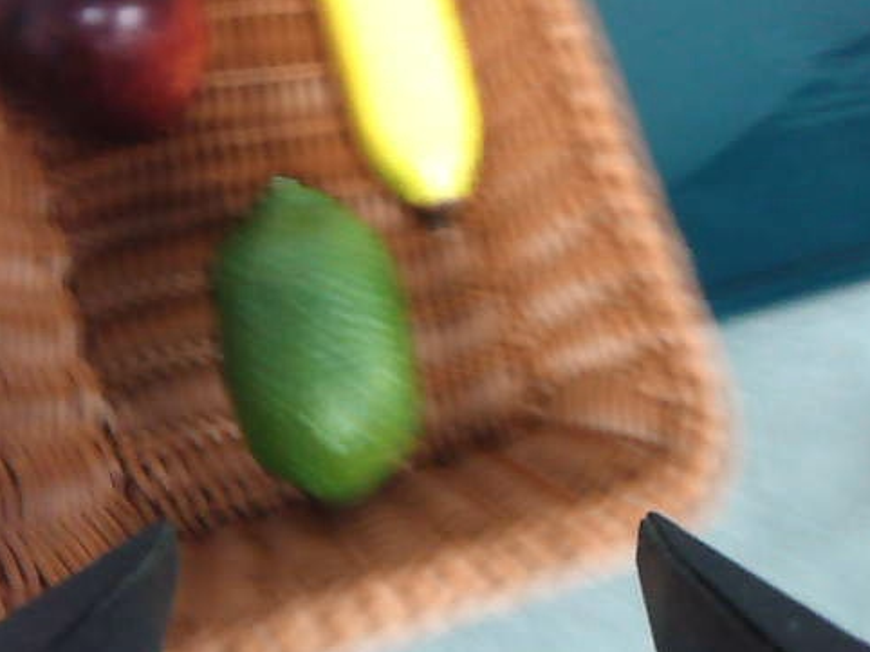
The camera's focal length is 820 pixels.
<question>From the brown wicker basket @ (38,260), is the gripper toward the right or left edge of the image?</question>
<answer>Right</answer>
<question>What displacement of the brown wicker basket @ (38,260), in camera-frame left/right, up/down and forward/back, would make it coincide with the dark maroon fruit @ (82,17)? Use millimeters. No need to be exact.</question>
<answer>24 mm right; 58 mm up; 30 mm back</answer>
